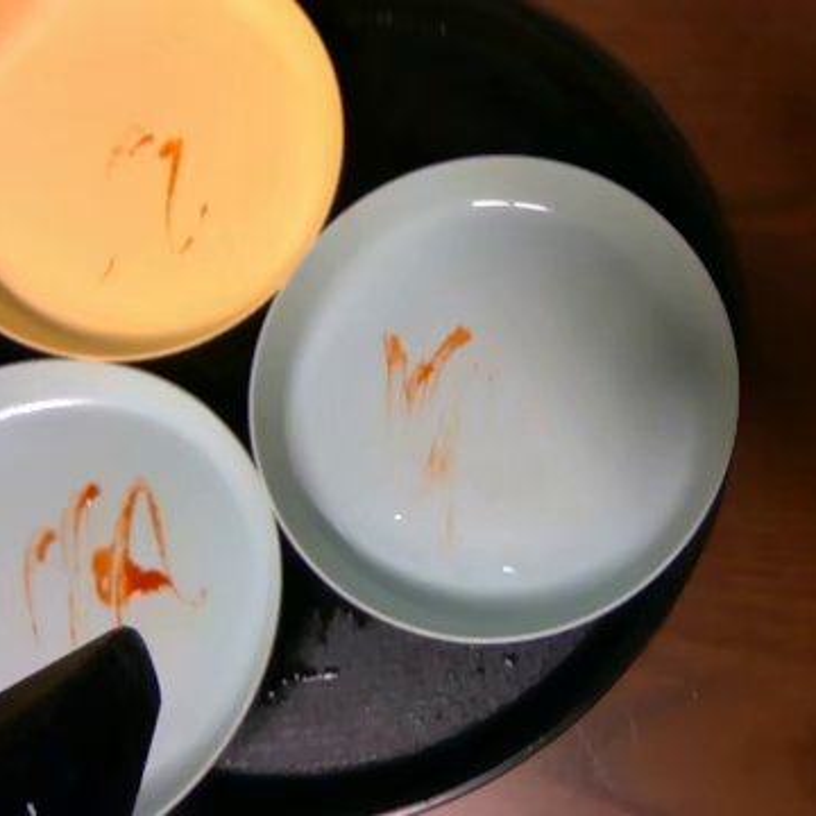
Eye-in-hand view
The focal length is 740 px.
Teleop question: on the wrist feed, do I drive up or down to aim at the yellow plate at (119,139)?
up
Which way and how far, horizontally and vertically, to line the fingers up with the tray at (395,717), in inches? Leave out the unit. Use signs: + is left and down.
1.5, 6.0
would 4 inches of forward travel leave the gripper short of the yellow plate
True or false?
true
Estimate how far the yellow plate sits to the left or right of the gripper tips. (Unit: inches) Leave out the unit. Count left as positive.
6.5
